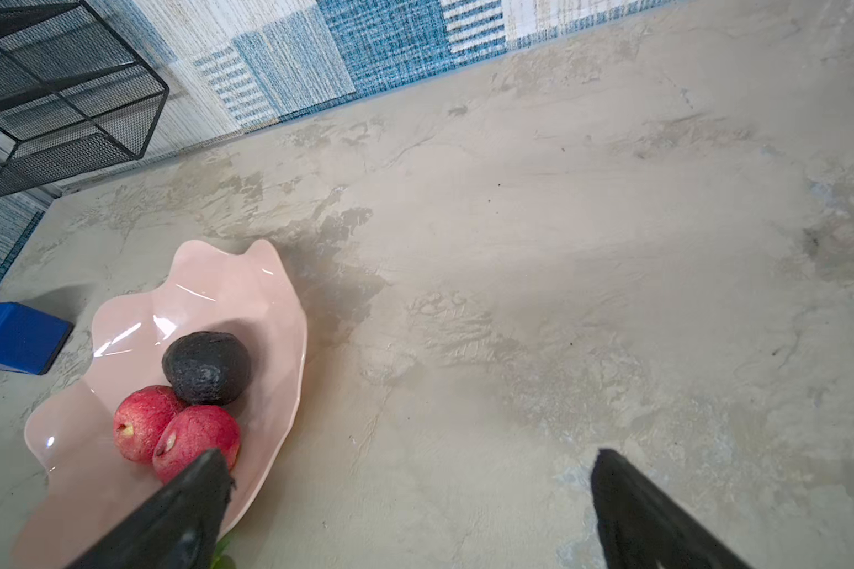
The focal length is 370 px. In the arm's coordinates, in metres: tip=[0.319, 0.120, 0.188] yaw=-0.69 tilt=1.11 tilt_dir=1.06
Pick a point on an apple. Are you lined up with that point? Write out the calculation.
Apple: at (145, 414)
Spot straight below the gripper: (500, 514)
Offset right in the image: about -0.249 m
Offset up in the image: about 0.063 m
Image right, in the arm's axes = (cos(yaw), sin(yaw)) = (cos(-0.69), sin(-0.69)) = (0.771, -0.637)
Image up, in the arm's axes = (-sin(yaw), cos(yaw)) = (0.637, 0.771)
Move = offset right * image right + offset up * image up = -0.249 * (0.771, -0.637) + 0.063 * (0.637, 0.771) = (-0.152, 0.207) m
Goal = tip + move = (0.319, 0.120) + (-0.152, 0.207) = (0.167, 0.327) m
Distance to move = sqrt((-0.152)^2 + 0.207^2) = 0.257 m
Lined up (within 0.02 m)? 0.257 >= 0.02, so no
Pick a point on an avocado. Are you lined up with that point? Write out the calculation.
Avocado: at (207, 359)
Spot straight below the gripper: (500, 514)
Offset right in the image: about -0.204 m
Offset up in the image: about 0.098 m
Image right, in the arm's axes = (cos(yaw), sin(yaw)) = (cos(-0.69), sin(-0.69)) = (0.771, -0.637)
Image up, in the arm's axes = (-sin(yaw), cos(yaw)) = (0.637, 0.771)
Move = offset right * image right + offset up * image up = -0.204 * (0.771, -0.637) + 0.098 * (0.637, 0.771) = (-0.095, 0.206) m
Goal = tip + move = (0.319, 0.120) + (-0.095, 0.206) = (0.224, 0.326) m
Distance to move = sqrt((-0.095)^2 + 0.206^2) = 0.227 m
Lined up (within 0.02 m)? 0.227 >= 0.02, so no
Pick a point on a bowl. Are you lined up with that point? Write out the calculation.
Bowl: at (226, 292)
Spot straight below the gripper: (500, 514)
Offset right in the image: about -0.231 m
Offset up in the image: about 0.173 m
Image right, in the arm's axes = (cos(yaw), sin(yaw)) = (cos(-0.69), sin(-0.69)) = (0.771, -0.637)
Image up, in the arm's axes = (-sin(yaw), cos(yaw)) = (0.637, 0.771)
Move = offset right * image right + offset up * image up = -0.231 * (0.771, -0.637) + 0.173 * (0.637, 0.771) = (-0.068, 0.281) m
Goal = tip + move = (0.319, 0.120) + (-0.068, 0.281) = (0.251, 0.401) m
Distance to move = sqrt((-0.068)^2 + 0.281^2) = 0.289 m
Lined up (within 0.02 m)? 0.289 >= 0.02, so no
